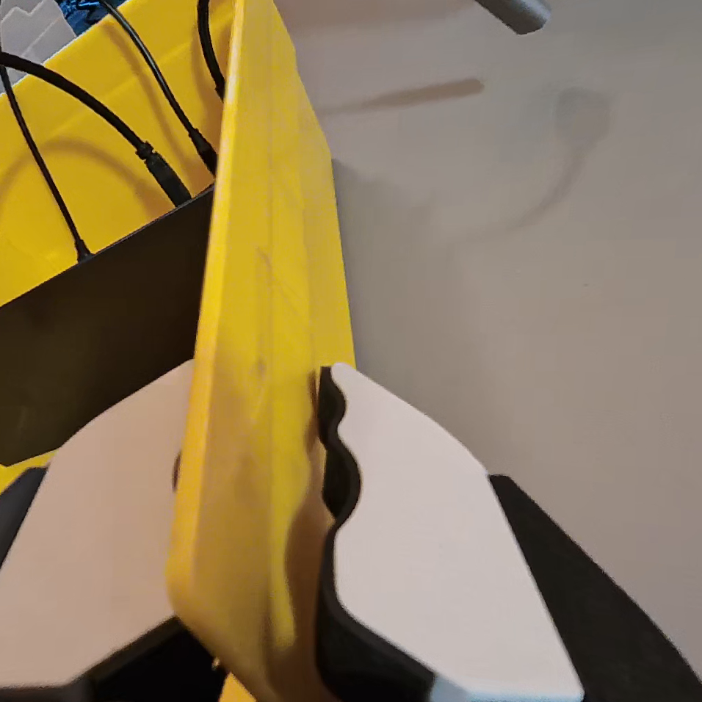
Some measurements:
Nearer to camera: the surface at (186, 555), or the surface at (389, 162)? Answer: the surface at (186, 555)
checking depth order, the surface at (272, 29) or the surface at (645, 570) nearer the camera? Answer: the surface at (645, 570)
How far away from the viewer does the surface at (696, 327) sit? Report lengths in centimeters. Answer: 17.9 cm
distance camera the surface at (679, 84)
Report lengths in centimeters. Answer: 24.2 cm
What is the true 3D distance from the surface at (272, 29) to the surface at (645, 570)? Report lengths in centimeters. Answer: 21.4 cm
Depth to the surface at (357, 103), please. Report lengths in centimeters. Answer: 33.7 cm
